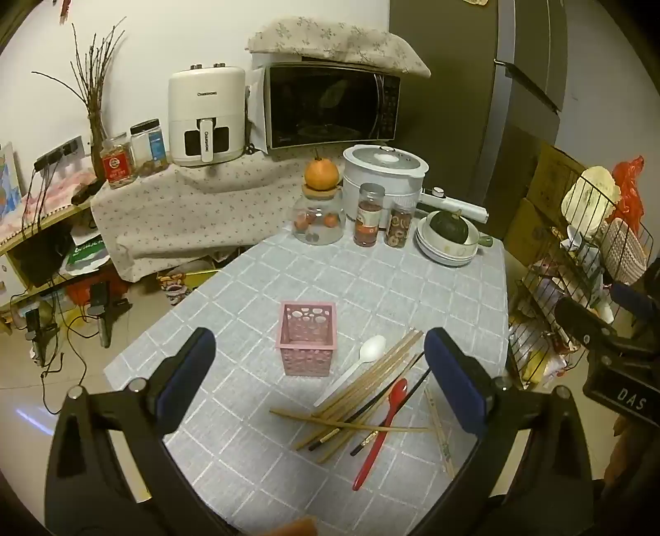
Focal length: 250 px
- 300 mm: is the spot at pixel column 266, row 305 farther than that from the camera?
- yes
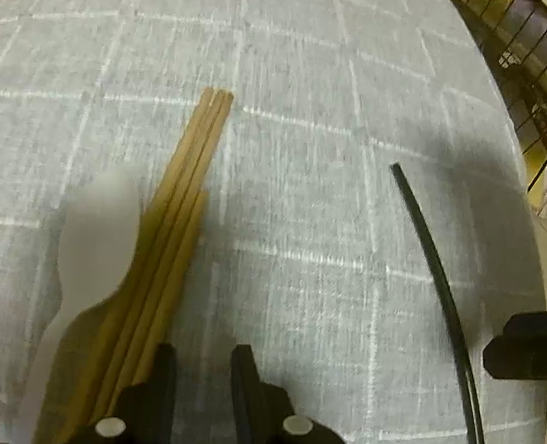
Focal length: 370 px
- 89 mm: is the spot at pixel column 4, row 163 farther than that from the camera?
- yes
